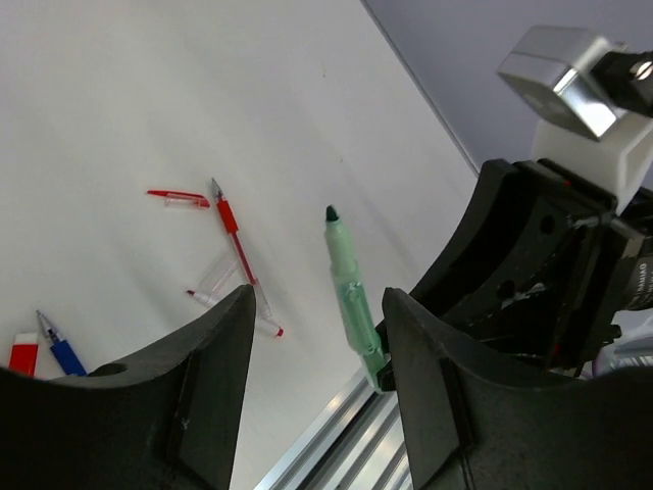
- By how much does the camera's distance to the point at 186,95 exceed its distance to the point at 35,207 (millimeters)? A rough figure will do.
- 100 mm
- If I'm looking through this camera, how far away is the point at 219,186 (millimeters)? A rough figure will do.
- 368 mm
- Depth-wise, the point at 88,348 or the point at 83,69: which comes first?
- The point at 88,348
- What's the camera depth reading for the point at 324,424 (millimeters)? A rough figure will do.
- 350 mm
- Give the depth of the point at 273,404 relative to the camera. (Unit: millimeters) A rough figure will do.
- 330 mm
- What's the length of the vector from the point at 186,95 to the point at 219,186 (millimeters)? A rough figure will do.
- 97 mm
